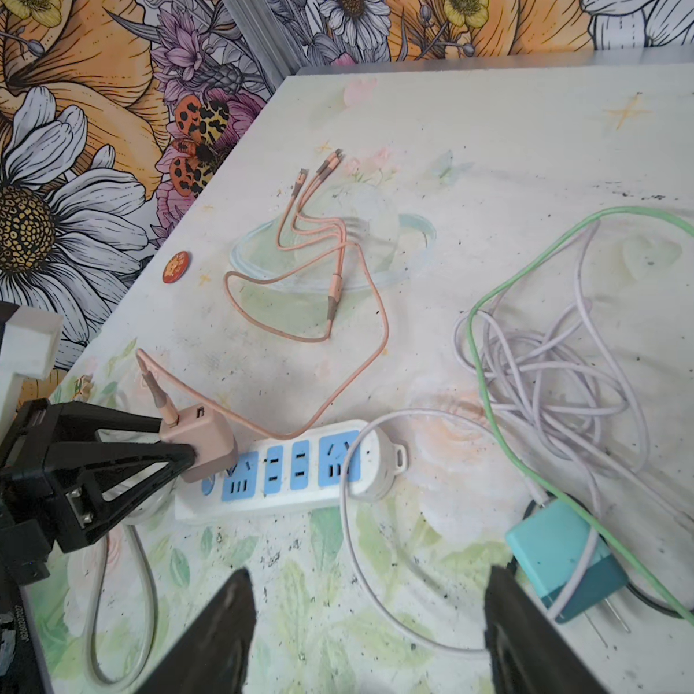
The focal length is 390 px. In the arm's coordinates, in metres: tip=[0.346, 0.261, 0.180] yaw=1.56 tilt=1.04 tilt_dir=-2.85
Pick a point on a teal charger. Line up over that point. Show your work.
Teal charger: pixel (565, 556)
Where the gripper would land: (491, 591)
Gap right in the image ≈ 0.044 m
Gap up in the image ≈ 0.014 m
Image right, in the arm's axes = (cos(yaw), sin(yaw)) = (cos(1.56), sin(1.56)) = (0.011, 1.000)
Image up, in the arm's axes = (-sin(yaw), cos(yaw)) = (-1.000, 0.011)
Move = gap right × image right + gap up × image up = 0.044 × (0.011, 1.000) + 0.014 × (-1.000, 0.011) = (-0.014, 0.044) m
New position = tip + move = (0.346, 0.261) + (-0.014, 0.044) = (0.332, 0.305) m
Length of the move = √((-0.014)² + 0.044²) = 0.046 m
Lined up before moving (within 0.02 m)? 0.046 ≥ 0.02, so no
